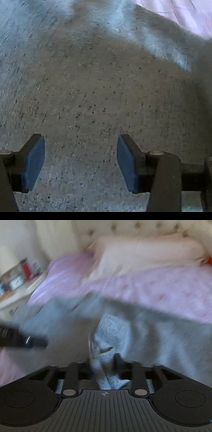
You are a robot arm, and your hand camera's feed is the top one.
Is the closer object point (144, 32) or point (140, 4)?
point (144, 32)

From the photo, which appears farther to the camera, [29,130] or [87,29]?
[87,29]

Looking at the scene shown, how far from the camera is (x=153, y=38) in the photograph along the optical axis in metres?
0.251

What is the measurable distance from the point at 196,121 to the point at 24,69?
0.153 m

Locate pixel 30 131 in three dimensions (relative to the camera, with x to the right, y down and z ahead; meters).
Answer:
(-0.053, 0.019, 0.185)

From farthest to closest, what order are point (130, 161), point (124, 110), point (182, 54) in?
1. point (182, 54)
2. point (124, 110)
3. point (130, 161)

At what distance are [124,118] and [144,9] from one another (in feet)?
0.408

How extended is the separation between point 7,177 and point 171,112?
172 mm

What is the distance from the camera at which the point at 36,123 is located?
189 millimetres

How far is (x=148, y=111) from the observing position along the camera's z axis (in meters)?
0.221

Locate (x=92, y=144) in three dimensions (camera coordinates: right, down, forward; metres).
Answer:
(-0.010, 0.029, 0.197)

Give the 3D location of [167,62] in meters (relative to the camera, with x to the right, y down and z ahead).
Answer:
(0.059, -0.040, 0.246)

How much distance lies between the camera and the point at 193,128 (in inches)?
8.83

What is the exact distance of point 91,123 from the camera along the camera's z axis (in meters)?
0.203

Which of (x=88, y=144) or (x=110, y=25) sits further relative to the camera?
(x=110, y=25)

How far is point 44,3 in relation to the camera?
0.226 metres

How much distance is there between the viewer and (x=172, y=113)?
22.6 cm

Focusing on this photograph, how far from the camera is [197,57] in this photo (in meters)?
0.255

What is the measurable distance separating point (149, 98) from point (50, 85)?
0.084 metres

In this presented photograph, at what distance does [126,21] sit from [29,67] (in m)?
0.105

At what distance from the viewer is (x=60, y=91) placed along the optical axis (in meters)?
0.205

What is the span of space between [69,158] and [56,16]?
12.4 cm

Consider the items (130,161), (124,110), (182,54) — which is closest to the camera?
(130,161)
